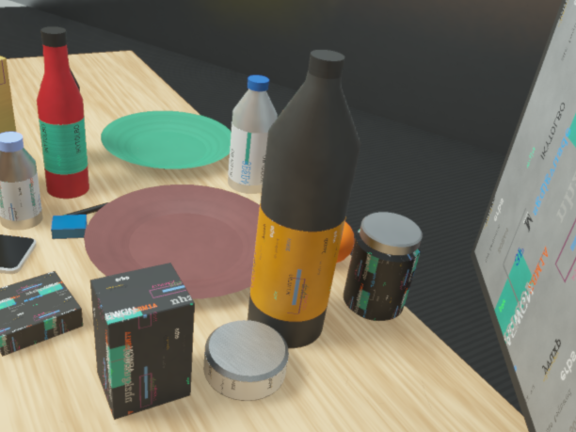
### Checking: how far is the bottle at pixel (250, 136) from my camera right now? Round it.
87 cm.

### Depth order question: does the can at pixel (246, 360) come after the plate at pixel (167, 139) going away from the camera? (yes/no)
No.

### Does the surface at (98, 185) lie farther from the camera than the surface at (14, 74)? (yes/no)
No.

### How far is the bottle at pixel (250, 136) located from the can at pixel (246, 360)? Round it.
38 cm.

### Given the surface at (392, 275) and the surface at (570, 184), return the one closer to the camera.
The surface at (570, 184).

